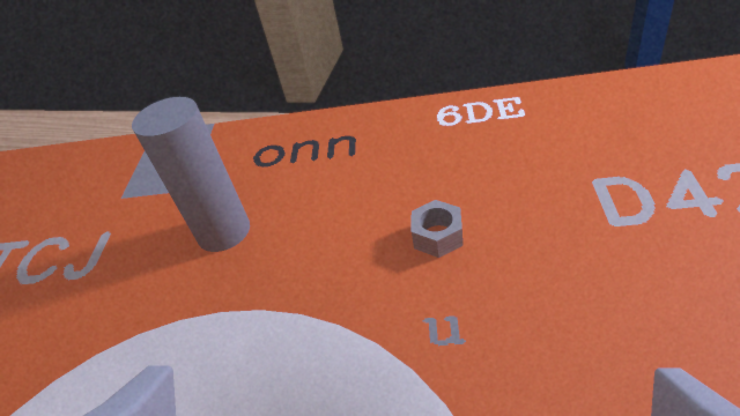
Tell me how to nudge the arm so it's aiming right at the cylinder at (192,171). 77 mm to the left and 45 mm up in the gripper's own frame.
quick check: the nut at (433,218) left or right of the tool tip The nut at (433,218)? right.
What is the projected distance from the fingertips to the nut at (433,218) along the approach direction? Still 103 mm.
What is the two-direction offset between the gripper axis and the surface at (689,141)? 125 mm to the right and 55 mm up should do it.
To point my fingers straight at the nut at (433,218), up or down in my image? Nudge it up.
Tell me whether the surface at (171,302) sits left of the fingers. yep
In this picture, how far from the camera is the cylinder at (192,171)? Close to 202 mm.
